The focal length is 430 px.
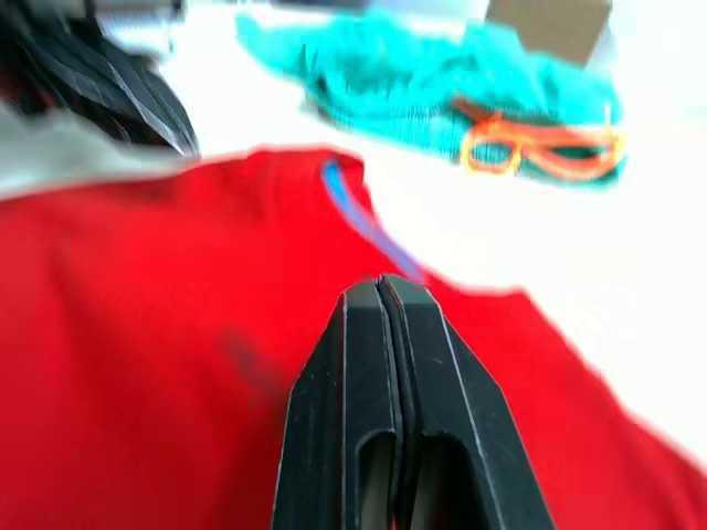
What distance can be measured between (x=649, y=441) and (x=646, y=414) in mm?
17

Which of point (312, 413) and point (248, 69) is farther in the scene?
point (248, 69)

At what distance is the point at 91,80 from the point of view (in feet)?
0.490

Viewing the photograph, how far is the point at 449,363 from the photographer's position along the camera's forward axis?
64 millimetres

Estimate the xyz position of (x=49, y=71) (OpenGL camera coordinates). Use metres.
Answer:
(-0.109, 0.068, -0.152)

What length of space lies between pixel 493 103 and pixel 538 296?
0.558 ft

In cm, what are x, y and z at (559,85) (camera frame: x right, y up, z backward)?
(14.4, 12.4, -30.1)

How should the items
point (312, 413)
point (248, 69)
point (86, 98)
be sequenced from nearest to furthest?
1. point (312, 413)
2. point (86, 98)
3. point (248, 69)

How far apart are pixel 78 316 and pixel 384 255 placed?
0.117 m

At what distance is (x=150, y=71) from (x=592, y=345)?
0.195 metres

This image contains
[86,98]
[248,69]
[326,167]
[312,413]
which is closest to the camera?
[312,413]

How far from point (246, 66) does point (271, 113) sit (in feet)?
0.374

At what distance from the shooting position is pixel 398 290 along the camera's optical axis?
80mm

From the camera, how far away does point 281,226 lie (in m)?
0.191

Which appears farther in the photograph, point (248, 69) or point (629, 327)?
point (248, 69)

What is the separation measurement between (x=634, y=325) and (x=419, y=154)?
0.173 meters

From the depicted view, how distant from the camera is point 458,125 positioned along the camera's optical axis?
301mm

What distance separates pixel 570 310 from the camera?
0.181m

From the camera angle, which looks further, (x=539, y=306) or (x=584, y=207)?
(x=584, y=207)

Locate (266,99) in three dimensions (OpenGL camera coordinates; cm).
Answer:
(-7.0, 12.9, -34.3)

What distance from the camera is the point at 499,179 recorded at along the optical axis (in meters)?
0.284

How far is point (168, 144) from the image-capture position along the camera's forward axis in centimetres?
15.3

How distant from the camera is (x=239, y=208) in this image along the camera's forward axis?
19.5 centimetres
